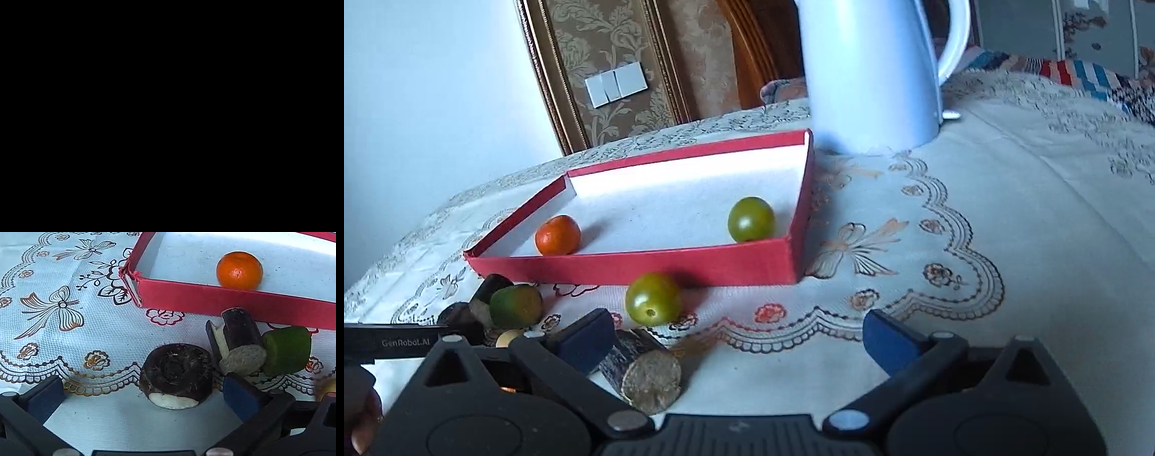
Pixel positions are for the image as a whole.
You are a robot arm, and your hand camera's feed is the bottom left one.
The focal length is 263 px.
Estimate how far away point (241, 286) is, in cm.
21.4
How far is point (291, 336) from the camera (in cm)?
14.7
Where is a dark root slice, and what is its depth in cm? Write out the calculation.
Position in the image: (176, 375)
Endpoints: (139, 376), (213, 376)
Span in the image = 213 - 139 = 74 px
Actual span ≈ 4.1 cm
Depth = focal length · actual span / span in the image = 263 · 4.1 / 74 = 14.6 cm
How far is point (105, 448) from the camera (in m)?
0.124
